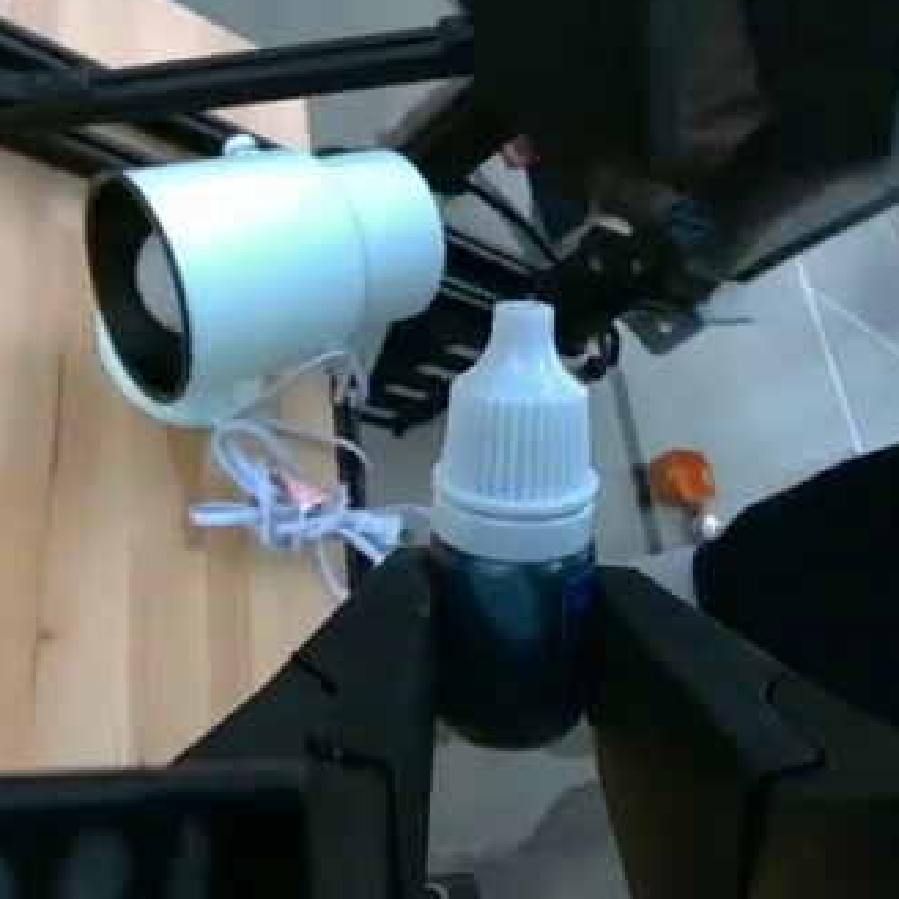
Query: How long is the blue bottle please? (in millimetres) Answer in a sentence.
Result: At its longest, the blue bottle measures roughly 47 mm.
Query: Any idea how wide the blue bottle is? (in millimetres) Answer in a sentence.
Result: The true width of the blue bottle is 16 mm.
